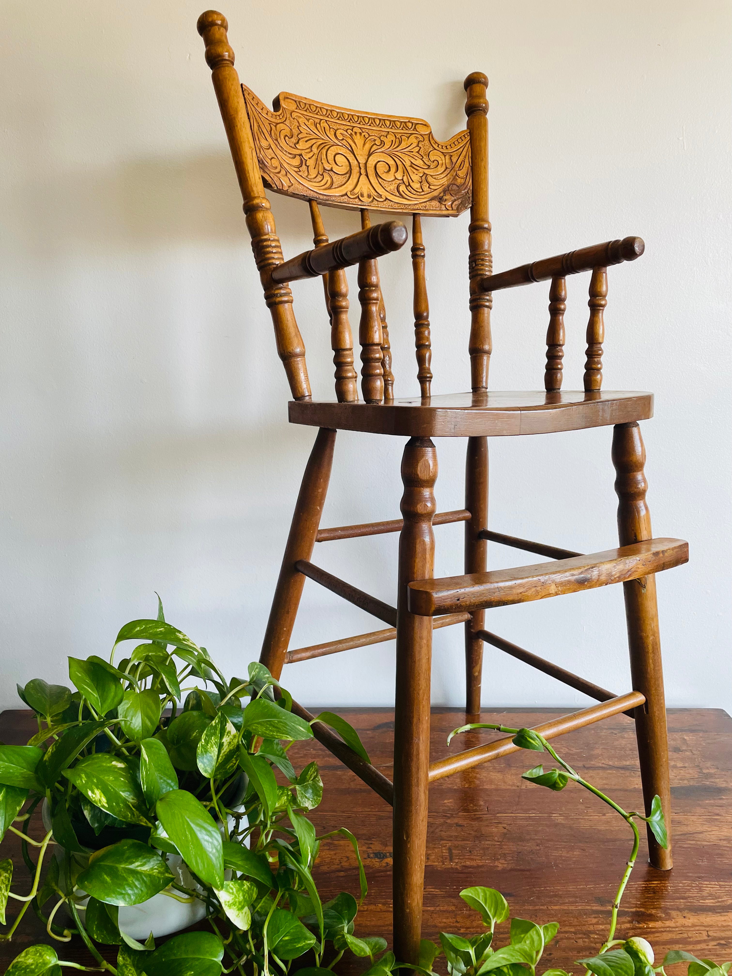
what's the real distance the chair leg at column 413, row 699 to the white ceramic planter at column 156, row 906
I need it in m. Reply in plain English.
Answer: Close to 0.329 m.
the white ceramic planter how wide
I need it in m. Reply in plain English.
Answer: Somewhere near 0.158 m.
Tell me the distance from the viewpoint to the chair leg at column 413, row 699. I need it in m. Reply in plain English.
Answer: Roughly 0.864 m.
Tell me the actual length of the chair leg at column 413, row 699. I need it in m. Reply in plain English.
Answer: It comes to about 0.505 m.
